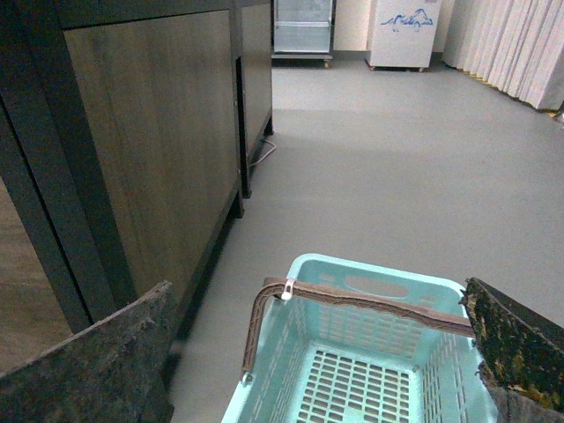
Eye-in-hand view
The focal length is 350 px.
Check whether the basket near (388, 279) lies at a greater depth than the spot at (75, 22). Write 1 for yes and 0 for no.
Answer: 1
Next: depth of the spot at (201, 123) minus depth of the spot at (95, 217). I need it in cm. Round it. Write numbers in words.
Answer: Thirty-four centimetres
More than 6.1 centimetres between the camera and the spot at (474, 322)? Write 1 for yes and 0 for no.
Answer: 1
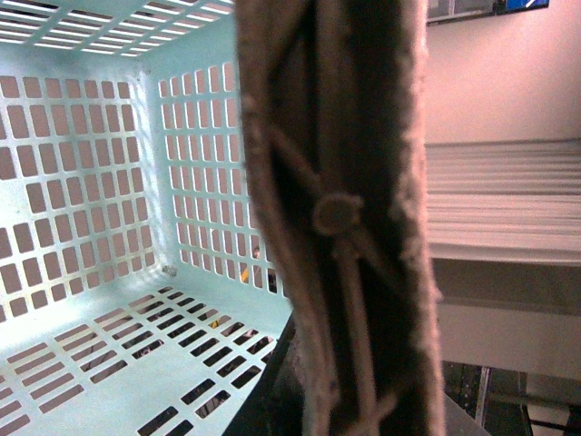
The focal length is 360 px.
Check whether the spot at (30, 79) lies at a greater depth than the spot at (129, 316). Write 1 for yes and 0 for no.
Answer: 0
More than 55 centimetres between the camera and the spot at (44, 269)? Write 1 for yes and 0 for no.
Answer: 0
